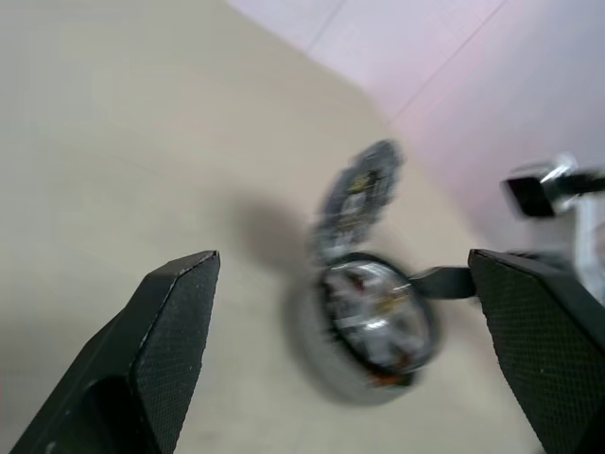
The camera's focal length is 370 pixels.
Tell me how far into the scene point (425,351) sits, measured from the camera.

23.3 centimetres

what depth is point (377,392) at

20.2 centimetres

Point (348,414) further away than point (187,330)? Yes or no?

Yes

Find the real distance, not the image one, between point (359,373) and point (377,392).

1.7 centimetres

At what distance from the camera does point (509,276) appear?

8.3 centimetres

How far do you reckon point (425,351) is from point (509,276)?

16.6 centimetres

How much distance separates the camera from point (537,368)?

7.3 centimetres

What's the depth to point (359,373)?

19.7 centimetres

